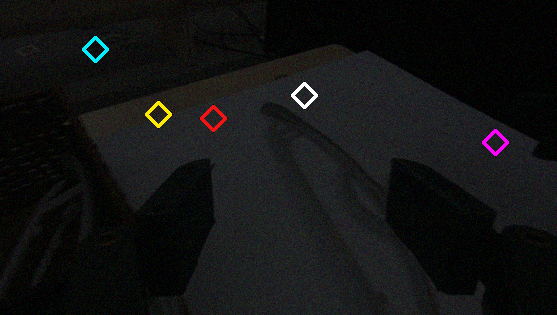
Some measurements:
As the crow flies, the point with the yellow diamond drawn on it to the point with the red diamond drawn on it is 105 mm.
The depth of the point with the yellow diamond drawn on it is 491 mm.
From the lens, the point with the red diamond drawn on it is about 466 mm away.
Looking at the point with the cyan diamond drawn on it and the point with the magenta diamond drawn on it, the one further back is the point with the cyan diamond drawn on it.
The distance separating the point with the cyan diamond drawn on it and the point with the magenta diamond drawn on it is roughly 2115 mm.
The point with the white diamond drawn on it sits 540 mm from the camera.
